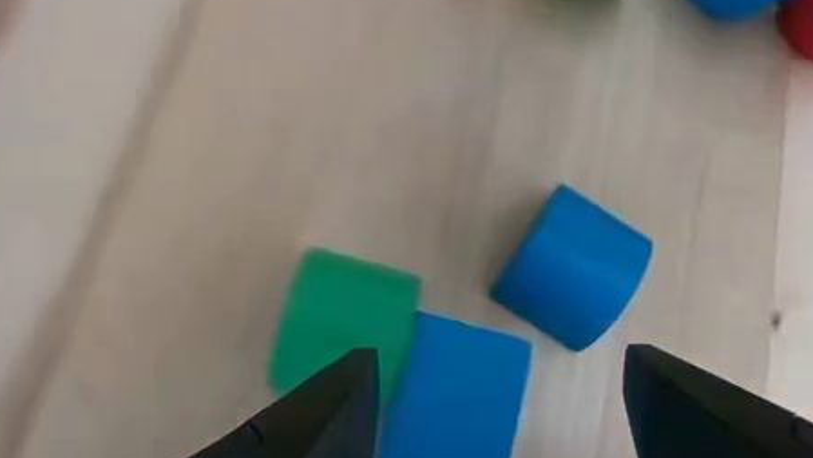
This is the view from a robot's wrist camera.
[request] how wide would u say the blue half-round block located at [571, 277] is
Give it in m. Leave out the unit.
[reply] 0.030
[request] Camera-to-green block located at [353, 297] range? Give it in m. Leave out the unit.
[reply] 0.136
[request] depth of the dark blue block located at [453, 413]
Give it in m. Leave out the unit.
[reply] 0.132
